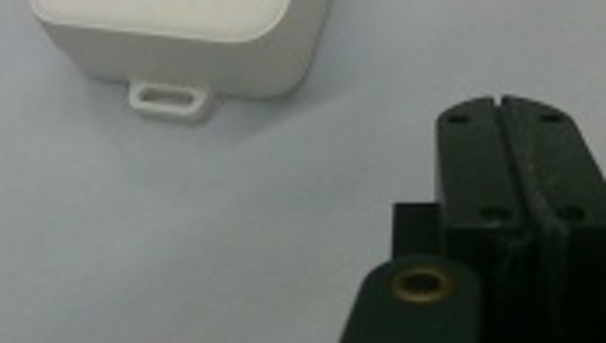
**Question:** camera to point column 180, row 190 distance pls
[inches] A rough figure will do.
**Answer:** about 8 inches

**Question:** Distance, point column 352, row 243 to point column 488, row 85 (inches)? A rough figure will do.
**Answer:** about 2 inches

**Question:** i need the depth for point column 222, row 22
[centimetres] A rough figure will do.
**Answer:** about 19 centimetres

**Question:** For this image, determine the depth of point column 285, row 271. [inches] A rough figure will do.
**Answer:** about 8 inches

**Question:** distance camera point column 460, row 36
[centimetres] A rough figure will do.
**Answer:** about 21 centimetres

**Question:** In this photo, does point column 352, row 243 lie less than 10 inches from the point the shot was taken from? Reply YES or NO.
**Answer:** YES

